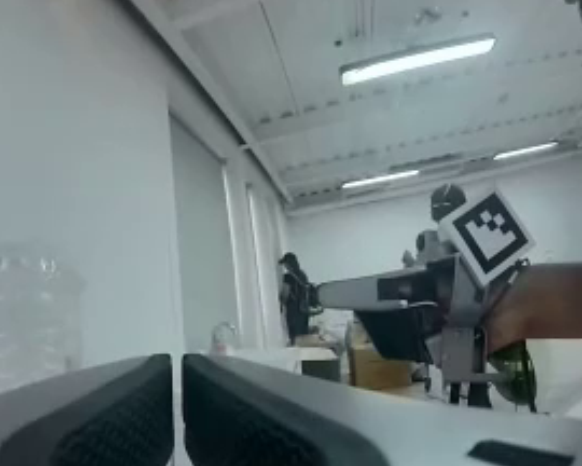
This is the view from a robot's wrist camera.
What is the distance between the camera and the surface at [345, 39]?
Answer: 2225 millimeters
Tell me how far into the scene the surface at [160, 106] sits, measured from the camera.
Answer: 1630 millimeters
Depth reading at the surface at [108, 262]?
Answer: 1009 millimeters
